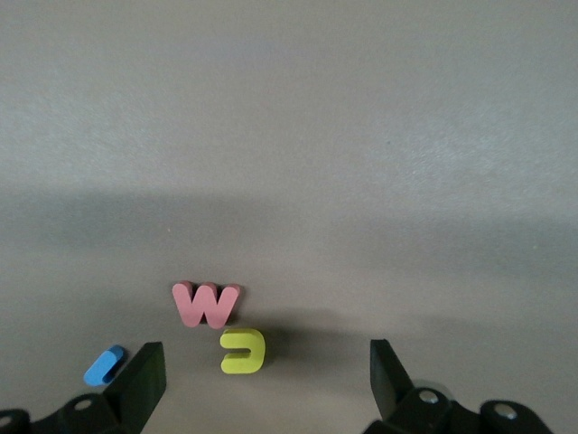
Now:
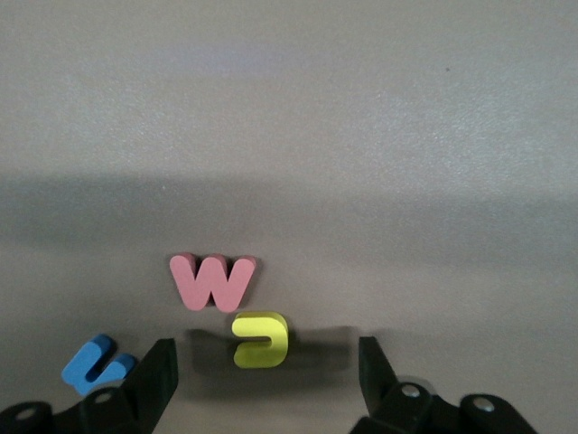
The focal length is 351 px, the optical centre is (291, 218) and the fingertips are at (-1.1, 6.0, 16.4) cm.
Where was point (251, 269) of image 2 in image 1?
[235, 296]
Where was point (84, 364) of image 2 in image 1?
[102, 369]
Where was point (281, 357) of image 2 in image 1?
[258, 365]
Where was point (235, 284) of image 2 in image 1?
[223, 307]
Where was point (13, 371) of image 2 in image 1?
[44, 374]
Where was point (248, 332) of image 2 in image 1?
[232, 344]
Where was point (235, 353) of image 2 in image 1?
[222, 361]
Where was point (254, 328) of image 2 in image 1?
[237, 342]
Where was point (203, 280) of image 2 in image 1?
[198, 303]
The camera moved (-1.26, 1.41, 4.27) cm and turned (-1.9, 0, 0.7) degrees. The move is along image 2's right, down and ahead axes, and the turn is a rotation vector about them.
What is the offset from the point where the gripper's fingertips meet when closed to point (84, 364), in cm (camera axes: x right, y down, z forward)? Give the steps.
In image 1: (102, 369)
Lens distortion: small
Corrected for the turn = (102, 369) rotated by (1.9, 0, -0.7) degrees = (106, 358)
Disparity in x = 106 − 84 = 22 px
Pixels from centre = 106 − 291 = -185 px
Depth = (focal length × move right − pixels from centre × move ahead) ÷ disparity = (351 × (-1.26) − (-185) × 4.27) ÷ 22 = (-442.26 − (-789.95)) ÷ 22 = 347.69 ÷ 22 = 15.8 cm
Right of the camera ≈ -9.4 cm
Down from the camera ≈ 6.7 cm
From the fingertips = (right, down, depth) − fingertips = (-9.4, 6.7, 15.8) − (-1.1, 6.0, 16.4) = (-8.3, 0.7, -0.6) cm
Between the fingers? no
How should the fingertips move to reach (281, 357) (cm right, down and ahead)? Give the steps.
In image 1: (258, 365)
Lens distortion: small
Corrected for the turn = (258, 365) rotated by (1.9, 0, -0.7) degrees = (260, 352)
Disparity in x = 260 − 281 = -21 px
Pixels from centre = 260 − 291 = -31 px
Depth = (focal length × move right − pixels from centre × move ahead) ÷ disparity = (351 × (-1.26) − (-31) × 4.27) ÷ (-21) = (-442.26 − (-132.37)) ÷ (-21) = -309.89 ÷ (-21) = 14.8 cm
Right of the camera = (x − centre x) × depth ÷ focal length = (281 − 291) × 14.8 ÷ 351 = -0.4 cm
Down from the camera = (y − centre y) × depth ÷ focal length = (357 − 218) × 14.8 ÷ 351 = 5.9 cm
From the fingertips = (right, down, depth) − fingertips = (-0.4, 5.9, 14.8) − (-1.1, 6.0, 16.4) = (0.7, -0.1, -1.6) cm
Between the fingers? yes
